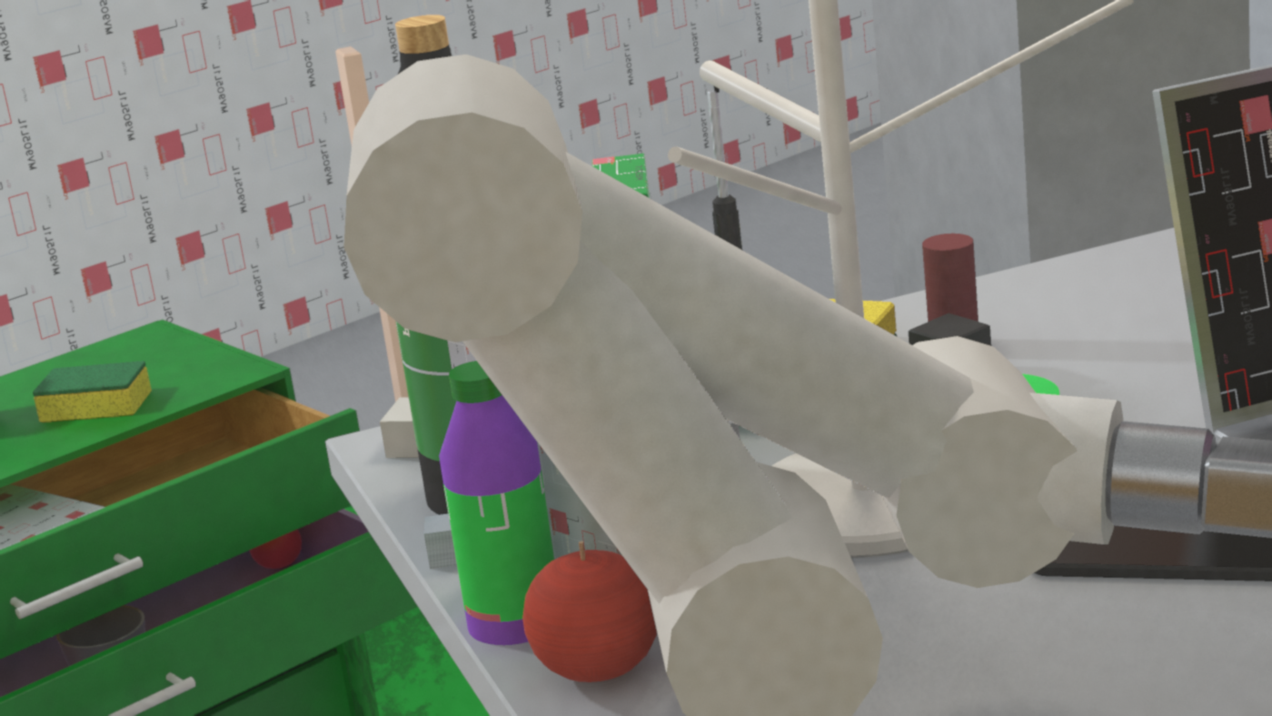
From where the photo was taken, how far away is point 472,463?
1.16 meters

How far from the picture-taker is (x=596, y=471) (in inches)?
34.41

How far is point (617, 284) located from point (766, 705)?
0.619ft

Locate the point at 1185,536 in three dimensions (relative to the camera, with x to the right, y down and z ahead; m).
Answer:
(0.309, 0.100, 1.205)

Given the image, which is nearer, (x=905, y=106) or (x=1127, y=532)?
(x=1127, y=532)

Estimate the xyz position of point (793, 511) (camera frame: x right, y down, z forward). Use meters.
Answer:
(0.068, 0.066, 0.924)

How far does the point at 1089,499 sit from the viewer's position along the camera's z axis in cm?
99.2

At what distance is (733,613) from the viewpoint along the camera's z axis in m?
0.88

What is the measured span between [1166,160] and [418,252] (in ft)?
2.11

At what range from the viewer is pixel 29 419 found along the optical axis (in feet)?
8.01

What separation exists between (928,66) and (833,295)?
1378mm

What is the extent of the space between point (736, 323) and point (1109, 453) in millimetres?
212

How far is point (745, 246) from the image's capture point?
15.128 ft

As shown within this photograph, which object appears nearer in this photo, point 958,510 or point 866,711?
point 958,510

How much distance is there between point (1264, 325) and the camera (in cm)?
132.7

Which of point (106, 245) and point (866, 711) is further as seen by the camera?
point (106, 245)

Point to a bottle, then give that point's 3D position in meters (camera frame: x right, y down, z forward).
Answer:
[493,506], at (-0.077, 0.081, 1.166)

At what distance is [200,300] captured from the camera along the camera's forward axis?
4207 mm
